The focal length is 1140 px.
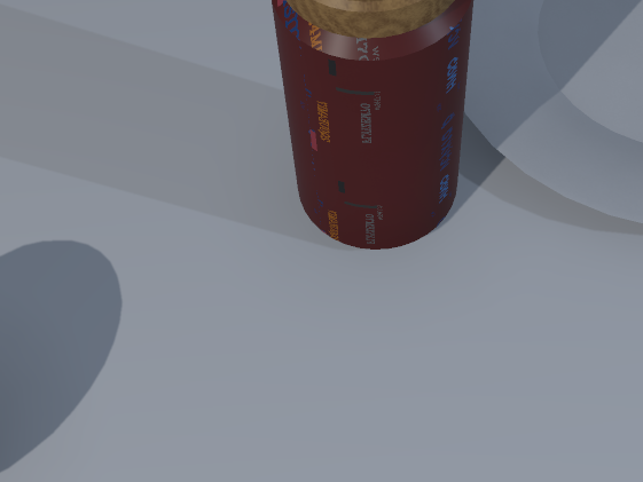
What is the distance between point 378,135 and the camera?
1.192 ft

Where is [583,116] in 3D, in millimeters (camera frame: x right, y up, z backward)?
(103, 49, -453)

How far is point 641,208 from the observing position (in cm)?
42.0

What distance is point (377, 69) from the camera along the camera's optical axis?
0.334 m

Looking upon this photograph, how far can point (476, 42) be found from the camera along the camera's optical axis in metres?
0.465

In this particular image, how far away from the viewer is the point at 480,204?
0.441 m

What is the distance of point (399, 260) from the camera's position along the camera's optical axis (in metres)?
0.431

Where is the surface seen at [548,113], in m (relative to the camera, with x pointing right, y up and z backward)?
(0.088, 0.050, -0.449)

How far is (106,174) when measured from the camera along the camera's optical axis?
1.504 ft

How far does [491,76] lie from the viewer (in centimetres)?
45.6

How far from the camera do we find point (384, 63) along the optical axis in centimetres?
33.2
